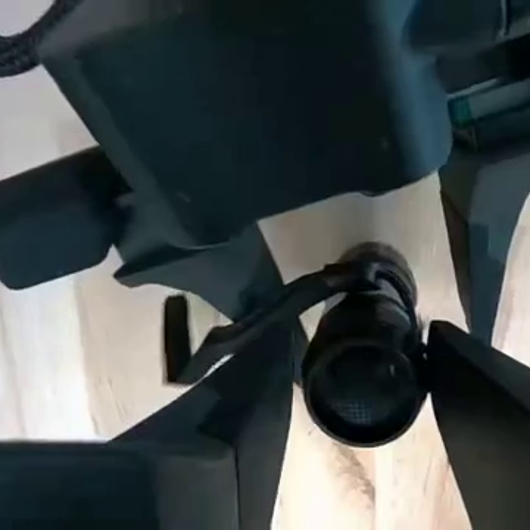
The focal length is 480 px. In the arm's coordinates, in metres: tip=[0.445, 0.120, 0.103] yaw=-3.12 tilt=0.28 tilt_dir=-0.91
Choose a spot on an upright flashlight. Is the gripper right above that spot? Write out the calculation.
Upright flashlight: pixel (362, 358)
Spot straight below the gripper: (374, 347)
Offset right in the picture: about -0.002 m
Offset up in the picture: about 0.001 m
Picture right, in the arm's axes = (cos(yaw), sin(yaw)) = (cos(-3.12), sin(-3.12)) = (-1.000, -0.022)
Picture up, in the arm's axes = (-sin(yaw), cos(yaw)) = (0.022, -1.000)
Move = offset right * picture right + offset up * picture up = -0.002 * (-1.000, -0.022) + 0.001 * (0.022, -1.000) = (0.002, -0.001) m
Goal = tip + move = (0.445, 0.120) + (0.002, -0.001) = (0.447, 0.119) m
Length of the move = sqrt(0.002^2 + (-0.001)^2) = 0.002 m
Lined up (within 0.02 m)? 0.002 < 0.02, so yes
